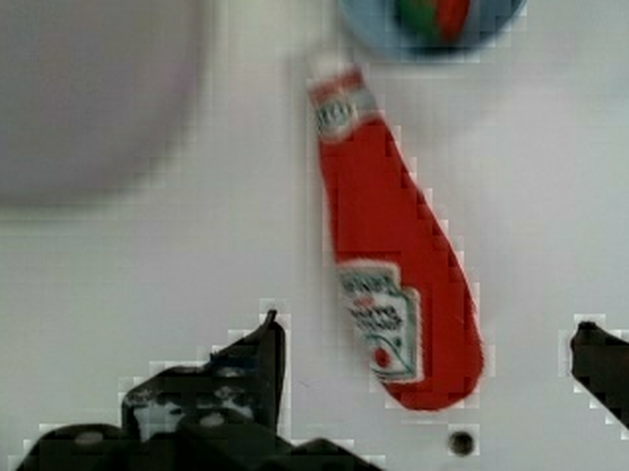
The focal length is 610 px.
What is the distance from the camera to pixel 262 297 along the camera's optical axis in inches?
13.96

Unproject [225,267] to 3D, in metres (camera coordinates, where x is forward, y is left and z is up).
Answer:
(0.353, 0.052, -0.019)

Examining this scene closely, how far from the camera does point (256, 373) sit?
0.120 metres

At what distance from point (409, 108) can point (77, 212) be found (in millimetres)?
201

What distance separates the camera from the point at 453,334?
1.042 ft

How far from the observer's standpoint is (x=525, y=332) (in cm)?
35.6

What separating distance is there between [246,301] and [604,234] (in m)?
0.210

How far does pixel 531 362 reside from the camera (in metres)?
0.357

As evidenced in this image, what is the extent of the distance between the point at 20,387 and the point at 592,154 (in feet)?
1.178

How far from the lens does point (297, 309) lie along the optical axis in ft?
1.165

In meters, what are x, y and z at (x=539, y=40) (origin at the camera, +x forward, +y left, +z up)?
(0.340, -0.126, 0.109)

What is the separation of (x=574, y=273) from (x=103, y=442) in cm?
31.9

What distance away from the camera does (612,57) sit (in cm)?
34.1

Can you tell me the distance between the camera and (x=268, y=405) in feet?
0.376

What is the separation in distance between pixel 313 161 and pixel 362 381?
0.132 metres

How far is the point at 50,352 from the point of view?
14.07 inches

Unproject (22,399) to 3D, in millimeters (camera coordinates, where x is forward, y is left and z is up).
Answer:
(359, 173, -97)

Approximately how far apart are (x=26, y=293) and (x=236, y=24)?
198 mm
